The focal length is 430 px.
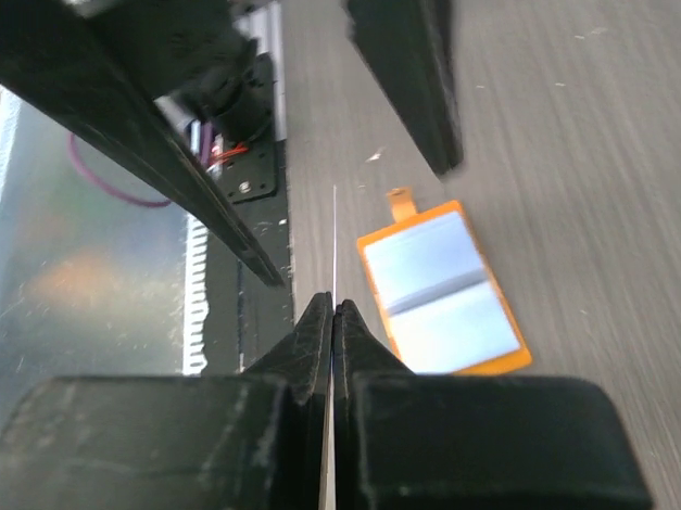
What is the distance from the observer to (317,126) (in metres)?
0.476

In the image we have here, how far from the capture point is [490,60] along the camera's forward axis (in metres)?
0.430

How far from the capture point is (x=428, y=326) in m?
0.363

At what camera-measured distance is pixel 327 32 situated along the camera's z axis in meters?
0.515

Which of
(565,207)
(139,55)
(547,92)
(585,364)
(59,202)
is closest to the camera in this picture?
(139,55)

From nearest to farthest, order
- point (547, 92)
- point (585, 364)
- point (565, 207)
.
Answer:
point (585, 364) → point (565, 207) → point (547, 92)

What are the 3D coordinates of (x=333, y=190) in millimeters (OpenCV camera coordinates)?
(-7, -67, 445)

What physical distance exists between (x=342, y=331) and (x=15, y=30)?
89 mm

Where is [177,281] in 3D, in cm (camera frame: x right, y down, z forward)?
(-18.1, 3.0, 47.2)

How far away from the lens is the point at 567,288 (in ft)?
1.131

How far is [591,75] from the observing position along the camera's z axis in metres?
0.391

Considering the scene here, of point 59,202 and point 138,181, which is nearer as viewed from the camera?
point 138,181

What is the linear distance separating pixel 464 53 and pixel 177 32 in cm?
39.4

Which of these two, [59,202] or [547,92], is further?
[59,202]

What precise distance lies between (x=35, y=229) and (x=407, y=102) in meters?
0.620

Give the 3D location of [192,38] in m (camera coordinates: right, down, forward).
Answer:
(-0.045, -0.066, 0.128)

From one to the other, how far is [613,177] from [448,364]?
0.698ft

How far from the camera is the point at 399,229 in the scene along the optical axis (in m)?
0.403

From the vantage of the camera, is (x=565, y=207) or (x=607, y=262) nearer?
(x=607, y=262)

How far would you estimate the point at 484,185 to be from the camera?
393 mm

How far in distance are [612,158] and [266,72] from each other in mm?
387

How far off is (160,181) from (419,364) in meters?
0.292

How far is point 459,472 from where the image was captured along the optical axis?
0.030 meters
